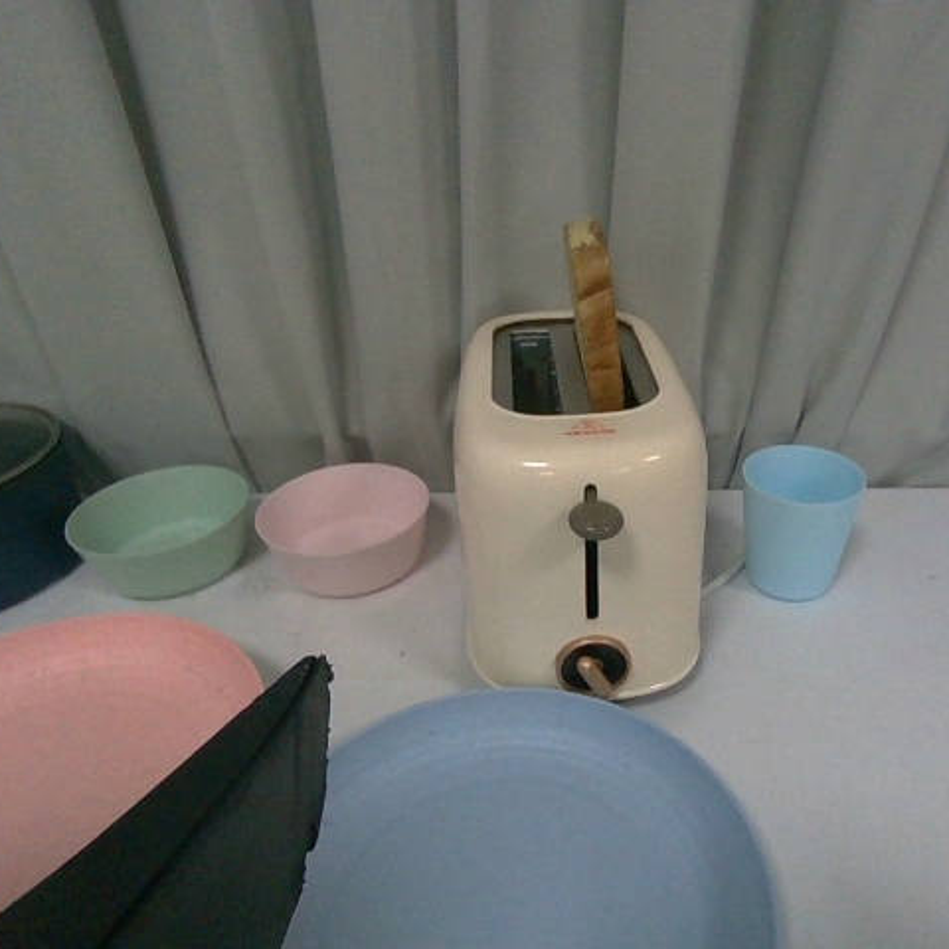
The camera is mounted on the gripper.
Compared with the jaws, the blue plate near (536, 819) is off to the left.
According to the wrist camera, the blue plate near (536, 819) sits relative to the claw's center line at 10.0 inches down.
